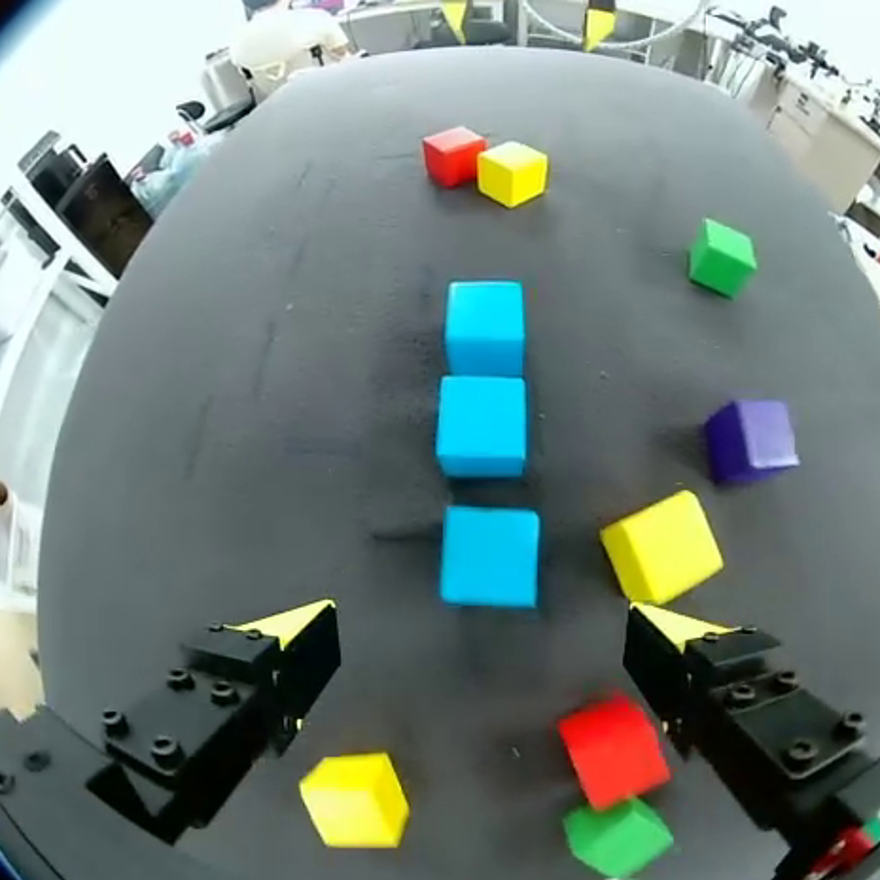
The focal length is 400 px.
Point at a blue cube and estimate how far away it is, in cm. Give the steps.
Location: (489, 553)
Opposite edges: (488, 604), (491, 509)
Size in the image = sqrt((491 - 488)^2 + (604 - 509)^2) = 95 px
True size ≈ 3.1 cm
Distance from the camera = focal length * true size / size in the image = 400 * 3.1 / 95 = 13.1 cm
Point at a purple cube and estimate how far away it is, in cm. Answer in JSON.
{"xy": [750, 434], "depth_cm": 13.3}
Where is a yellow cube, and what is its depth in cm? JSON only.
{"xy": [661, 547], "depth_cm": 12.3}
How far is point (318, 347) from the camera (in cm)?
18.2
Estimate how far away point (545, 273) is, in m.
0.19
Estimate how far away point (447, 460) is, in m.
0.14
